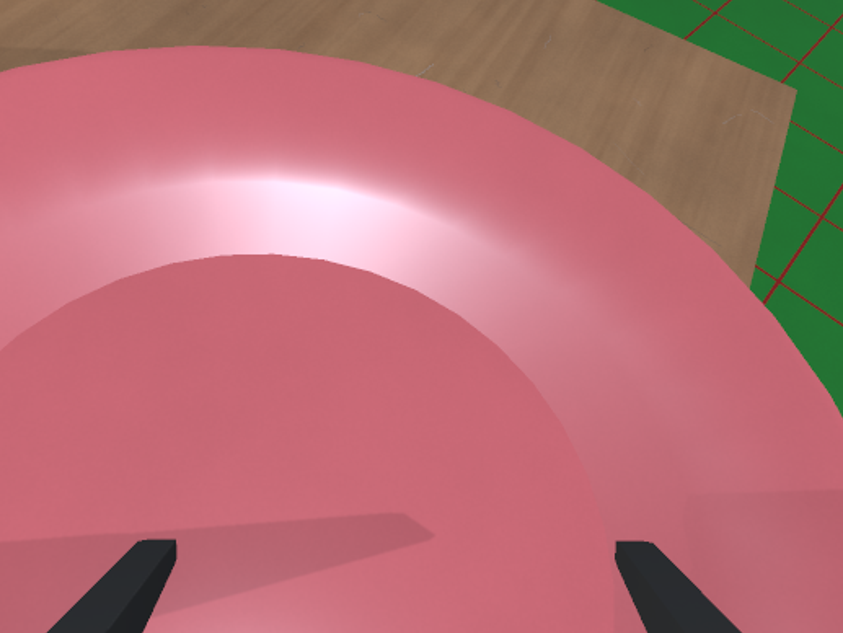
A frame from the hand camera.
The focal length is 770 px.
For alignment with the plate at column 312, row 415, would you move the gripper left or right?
left
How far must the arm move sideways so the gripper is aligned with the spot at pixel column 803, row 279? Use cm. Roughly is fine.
right: 12 centimetres
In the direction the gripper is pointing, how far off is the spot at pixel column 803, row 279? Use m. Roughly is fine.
0.09 metres
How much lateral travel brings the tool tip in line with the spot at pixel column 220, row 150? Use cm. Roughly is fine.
left: 4 centimetres
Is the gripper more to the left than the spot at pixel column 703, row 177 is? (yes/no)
yes
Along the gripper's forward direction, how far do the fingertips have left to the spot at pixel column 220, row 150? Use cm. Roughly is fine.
6 centimetres
